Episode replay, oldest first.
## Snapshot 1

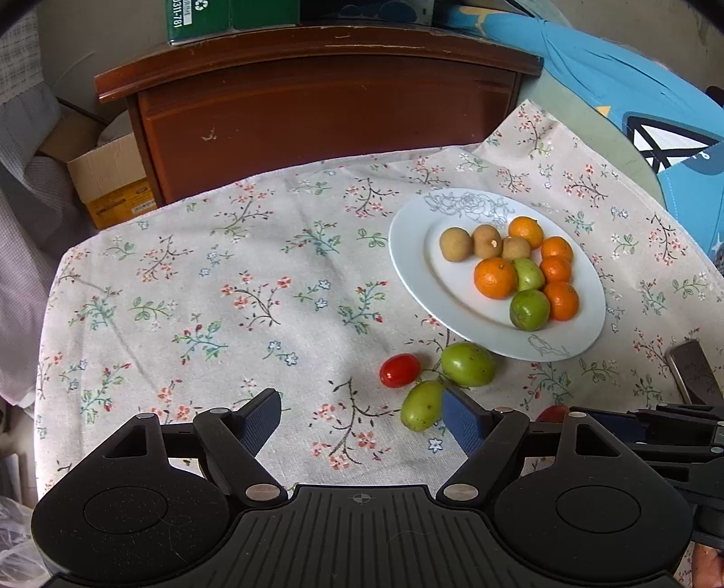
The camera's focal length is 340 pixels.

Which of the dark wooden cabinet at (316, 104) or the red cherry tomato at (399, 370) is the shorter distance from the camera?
The red cherry tomato.
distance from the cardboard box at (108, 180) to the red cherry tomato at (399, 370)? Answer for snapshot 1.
Approximately 0.444 m.
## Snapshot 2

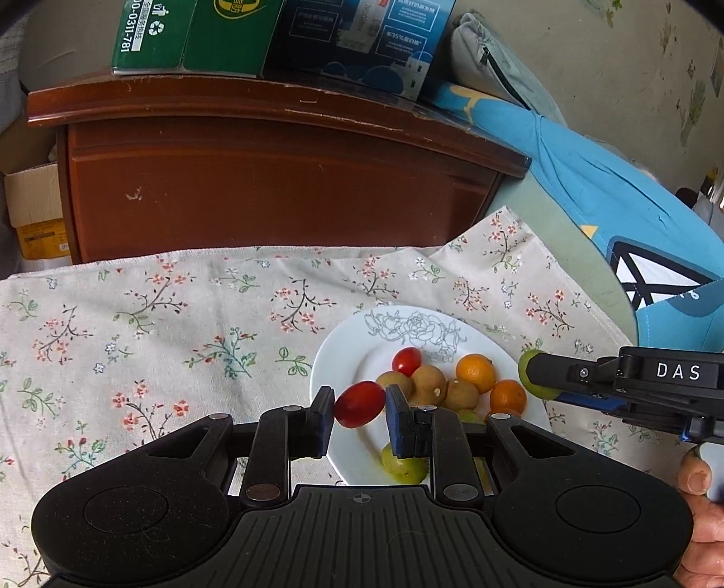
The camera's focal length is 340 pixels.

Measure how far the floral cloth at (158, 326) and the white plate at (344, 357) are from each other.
Approximately 0.141 m.
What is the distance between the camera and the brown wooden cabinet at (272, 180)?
Approximately 0.260 m.
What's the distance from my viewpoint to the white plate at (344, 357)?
Approximately 0.242 m.
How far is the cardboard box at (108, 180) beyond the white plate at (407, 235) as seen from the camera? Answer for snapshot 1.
Approximately 0.062 m.
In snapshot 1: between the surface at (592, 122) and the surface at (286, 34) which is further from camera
The surface at (592, 122).
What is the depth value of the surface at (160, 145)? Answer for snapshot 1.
Approximately 0.249 m.
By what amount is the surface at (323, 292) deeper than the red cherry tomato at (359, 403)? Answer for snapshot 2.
Approximately 0.143 m.
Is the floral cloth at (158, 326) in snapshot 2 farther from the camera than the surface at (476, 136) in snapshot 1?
No.
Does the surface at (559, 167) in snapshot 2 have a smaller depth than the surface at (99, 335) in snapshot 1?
No.
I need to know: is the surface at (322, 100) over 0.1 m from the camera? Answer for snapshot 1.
Yes.
